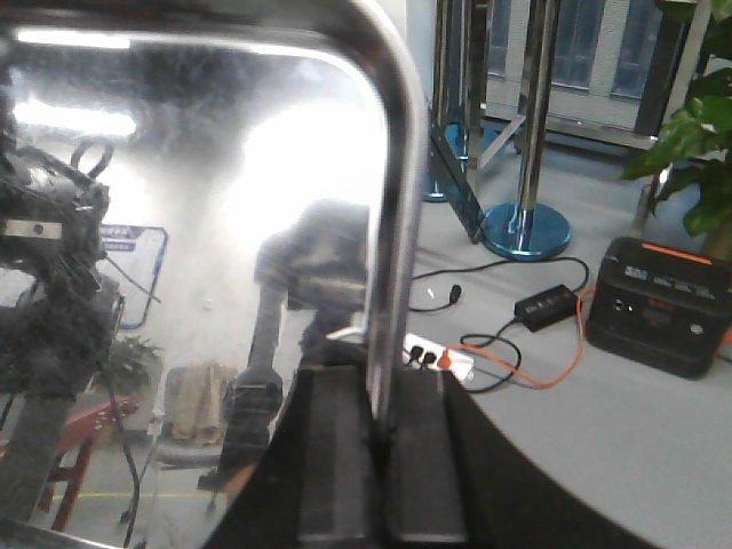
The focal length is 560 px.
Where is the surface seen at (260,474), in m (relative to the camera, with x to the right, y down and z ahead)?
(-0.016, 0.032, 0.085)

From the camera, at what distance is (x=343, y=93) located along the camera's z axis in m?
0.161

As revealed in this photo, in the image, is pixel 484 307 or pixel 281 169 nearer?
pixel 281 169

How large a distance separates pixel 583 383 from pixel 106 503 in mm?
1306

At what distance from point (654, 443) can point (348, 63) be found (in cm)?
128.3

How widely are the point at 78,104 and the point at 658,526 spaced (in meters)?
1.306

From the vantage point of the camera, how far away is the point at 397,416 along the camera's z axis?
0.102 metres

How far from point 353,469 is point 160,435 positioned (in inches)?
4.25

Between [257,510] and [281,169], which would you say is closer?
[257,510]

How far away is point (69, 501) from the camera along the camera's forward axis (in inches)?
7.37

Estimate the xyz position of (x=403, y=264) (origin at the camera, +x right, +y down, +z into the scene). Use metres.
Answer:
(0.008, 0.002, 0.130)

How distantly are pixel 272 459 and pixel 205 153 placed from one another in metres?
0.113

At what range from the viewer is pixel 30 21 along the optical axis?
175 mm

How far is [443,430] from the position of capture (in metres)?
0.098

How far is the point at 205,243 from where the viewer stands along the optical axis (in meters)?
0.178

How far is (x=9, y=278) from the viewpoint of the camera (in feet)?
0.628

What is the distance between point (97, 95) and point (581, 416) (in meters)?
1.331

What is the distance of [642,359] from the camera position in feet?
4.303

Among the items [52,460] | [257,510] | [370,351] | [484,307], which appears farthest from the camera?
[484,307]

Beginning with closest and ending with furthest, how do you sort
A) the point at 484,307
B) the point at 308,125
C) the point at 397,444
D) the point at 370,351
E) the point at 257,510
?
the point at 257,510
the point at 397,444
the point at 370,351
the point at 308,125
the point at 484,307

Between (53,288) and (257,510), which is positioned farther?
(53,288)

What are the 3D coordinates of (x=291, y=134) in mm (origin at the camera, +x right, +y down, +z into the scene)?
(-22, -36, 167)

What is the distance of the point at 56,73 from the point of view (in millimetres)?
177
